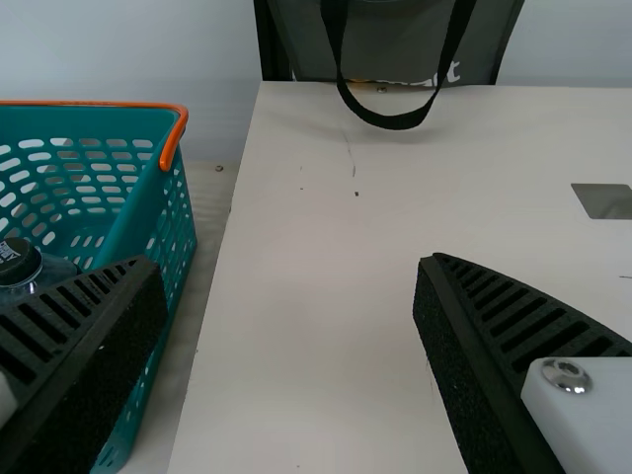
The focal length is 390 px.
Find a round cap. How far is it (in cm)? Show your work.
Location: (21, 259)
Edge pixels: (21, 238), (21, 281)
Apparent size = 281 - 238 = 43 px
Physical size ~ 3.8 cm
Depth = focal length * physical size / apparent size = 390 * 3.8 / 43 = 34.5 cm
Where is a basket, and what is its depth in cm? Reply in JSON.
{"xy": [93, 182], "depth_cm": 51.0}
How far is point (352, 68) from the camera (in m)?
0.480
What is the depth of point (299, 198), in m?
0.398
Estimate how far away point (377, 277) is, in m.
0.336
